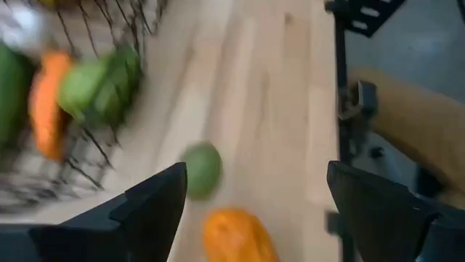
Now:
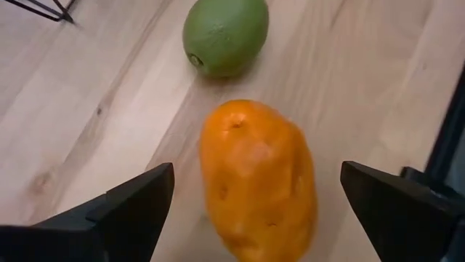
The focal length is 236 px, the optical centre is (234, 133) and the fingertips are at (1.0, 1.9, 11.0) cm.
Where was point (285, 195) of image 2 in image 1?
[257, 259]
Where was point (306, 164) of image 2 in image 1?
[264, 235]
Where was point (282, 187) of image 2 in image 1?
[254, 254]
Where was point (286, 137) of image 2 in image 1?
[248, 226]
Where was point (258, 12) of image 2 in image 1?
[211, 158]
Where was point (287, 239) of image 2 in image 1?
out of view
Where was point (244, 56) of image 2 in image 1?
[211, 181]
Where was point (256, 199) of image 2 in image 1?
out of view
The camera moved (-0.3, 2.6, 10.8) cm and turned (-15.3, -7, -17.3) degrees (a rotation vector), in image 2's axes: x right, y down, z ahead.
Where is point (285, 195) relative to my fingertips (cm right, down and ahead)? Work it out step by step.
Same point in image 1: (257, 259)
Lens distortion: small, but the shift is too small to rely on once the turn is undone
Depth by eye ≈ 10.5 cm
Right of the camera = (x - centre x) · depth / focal length = (285 - 234) · 10.5 / 236 = 2.3 cm
Down from the camera = (y - centre y) · depth / focal length = (195 - 133) · 10.5 / 236 = 2.8 cm
Offset = (right, down, depth) - fingertips = (2.3, 2.8, 10.5) - (1.0, 1.9, 11.0) = (1.3, 0.9, -0.5) cm
Between the fingers? yes
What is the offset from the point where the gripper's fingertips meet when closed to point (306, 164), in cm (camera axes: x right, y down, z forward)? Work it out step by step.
Same point in image 1: (264, 235)
Lens distortion: small
With the camera's turn undone = (264, 235) rotated by (15.3, 7, 17.3) degrees = (269, 176)
Disparity in x = 269 - 306 = -37 px
Pixels from centre = 269 - 234 = 35 px
Depth = (focal length · move right - pixels from centre · move ahead) / disparity = (236 · (-0.3) - 35 · 10.8) / (-37) = (-70.8 - 378) / (-37) = -448.8 / (-37) = 12.1 cm
Right of the camera = (x - centre x) · depth / focal length = (306 - 234) · 12.1 / 236 = 3.7 cm
Down from the camera = (y - centre y) · depth / focal length = (164 - 133) · 12.1 / 236 = 1.6 cm
Offset = (right, down, depth) - fingertips = (3.7, 1.6, 12.1) - (1.0, 1.9, 11.0) = (2.7, -0.3, 1.1) cm
Between the fingers? maybe
